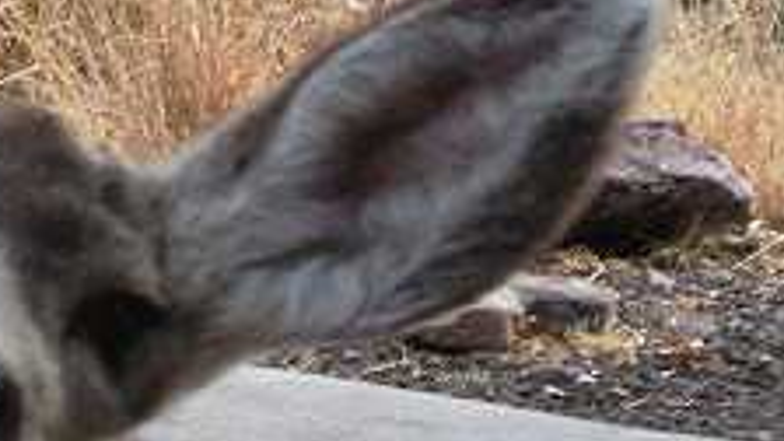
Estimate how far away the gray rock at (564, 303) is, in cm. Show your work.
Endpoints: (508, 288), (618, 297)
True span ≈ 24.9 cm
Span in the image = √((618 − 508)² + (297 − 288)²) = 110 px
Focal length ≈ 3170 px
Depth = focal length × true span ÷ span in the image = 3170 × 24.9 ÷ 110 = 717.6 cm
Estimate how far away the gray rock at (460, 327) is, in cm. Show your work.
Endpoints: (409, 344), (516, 292)
True span ≈ 26.2 cm
Span in the image = √((516 − 409)² + (344 − 292)²) = 119 px
Depth = focal length × true span ÷ span in the image = 3170 × 26.2 ÷ 119 = 697.9 cm
